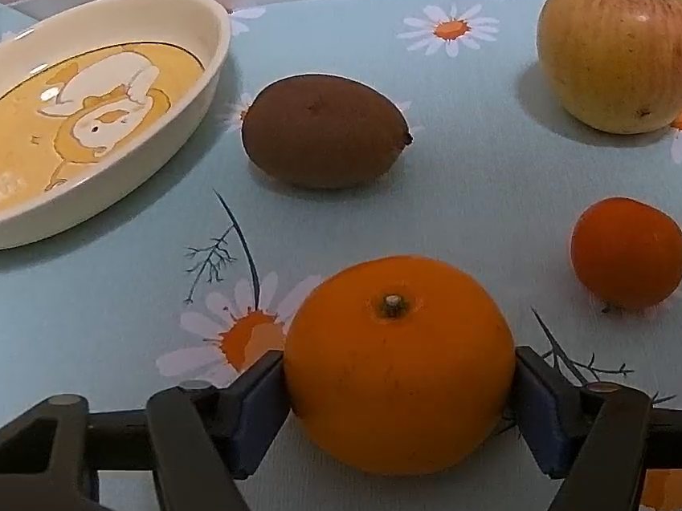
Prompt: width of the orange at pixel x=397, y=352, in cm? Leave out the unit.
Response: 5.2

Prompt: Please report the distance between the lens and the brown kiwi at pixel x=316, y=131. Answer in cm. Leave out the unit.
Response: 20.7

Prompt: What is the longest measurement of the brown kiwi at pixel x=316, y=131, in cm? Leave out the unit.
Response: 6.2

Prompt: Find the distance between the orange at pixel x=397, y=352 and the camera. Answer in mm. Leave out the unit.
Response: 123

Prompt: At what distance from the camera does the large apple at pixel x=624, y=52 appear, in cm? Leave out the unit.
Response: 20.0

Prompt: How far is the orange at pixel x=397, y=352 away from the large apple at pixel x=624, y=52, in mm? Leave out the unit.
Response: 144

